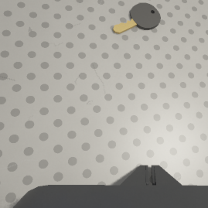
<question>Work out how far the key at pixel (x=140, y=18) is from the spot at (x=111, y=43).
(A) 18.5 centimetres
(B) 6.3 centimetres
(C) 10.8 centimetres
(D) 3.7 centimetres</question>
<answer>D</answer>
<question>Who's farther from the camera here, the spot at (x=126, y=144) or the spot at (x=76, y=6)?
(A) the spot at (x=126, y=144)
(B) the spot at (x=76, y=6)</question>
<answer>B</answer>
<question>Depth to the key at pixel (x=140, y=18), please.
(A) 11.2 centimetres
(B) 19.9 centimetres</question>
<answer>B</answer>
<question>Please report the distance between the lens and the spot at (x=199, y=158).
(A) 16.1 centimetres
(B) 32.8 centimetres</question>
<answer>A</answer>
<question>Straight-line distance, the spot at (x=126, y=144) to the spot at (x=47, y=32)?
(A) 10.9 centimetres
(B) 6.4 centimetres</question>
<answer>A</answer>
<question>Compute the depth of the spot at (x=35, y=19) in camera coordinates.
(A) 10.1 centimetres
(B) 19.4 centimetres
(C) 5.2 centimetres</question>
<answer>B</answer>
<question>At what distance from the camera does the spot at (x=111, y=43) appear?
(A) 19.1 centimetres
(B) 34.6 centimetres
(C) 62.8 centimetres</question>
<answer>A</answer>
